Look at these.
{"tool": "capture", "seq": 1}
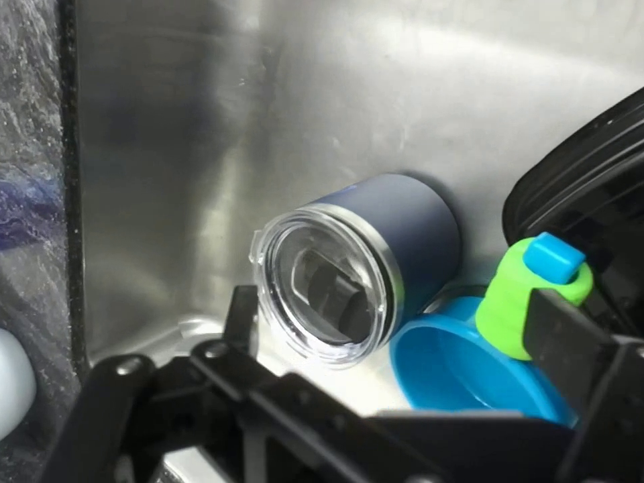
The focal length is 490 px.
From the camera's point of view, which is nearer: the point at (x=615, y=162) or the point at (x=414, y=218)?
Should be the point at (x=615, y=162).
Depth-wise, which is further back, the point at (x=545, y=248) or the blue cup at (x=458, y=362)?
the blue cup at (x=458, y=362)
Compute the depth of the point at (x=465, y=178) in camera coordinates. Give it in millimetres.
It's roughly 303 mm from the lens.
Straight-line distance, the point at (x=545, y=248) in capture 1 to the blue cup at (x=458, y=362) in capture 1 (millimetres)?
I get 144 mm.
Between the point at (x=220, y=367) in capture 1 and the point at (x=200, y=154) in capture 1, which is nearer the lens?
The nearer one is the point at (x=220, y=367) in capture 1.
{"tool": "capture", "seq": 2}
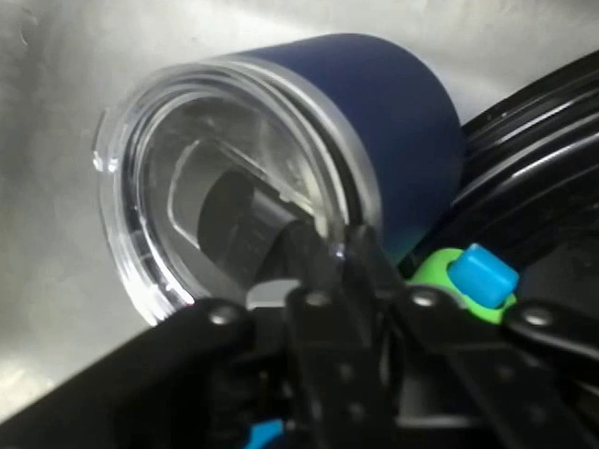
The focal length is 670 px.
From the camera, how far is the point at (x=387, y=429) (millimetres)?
I'd estimate 88 mm.
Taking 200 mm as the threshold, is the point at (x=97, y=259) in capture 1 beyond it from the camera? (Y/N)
Y
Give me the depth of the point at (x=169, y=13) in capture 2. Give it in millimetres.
I'd say 328 mm.
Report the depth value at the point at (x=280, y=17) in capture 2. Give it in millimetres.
317 mm.
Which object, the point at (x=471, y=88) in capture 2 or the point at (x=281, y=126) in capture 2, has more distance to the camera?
The point at (x=471, y=88) in capture 2 is deeper.
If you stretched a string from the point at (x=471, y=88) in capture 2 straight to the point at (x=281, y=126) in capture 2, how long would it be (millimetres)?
Looks like 159 mm.
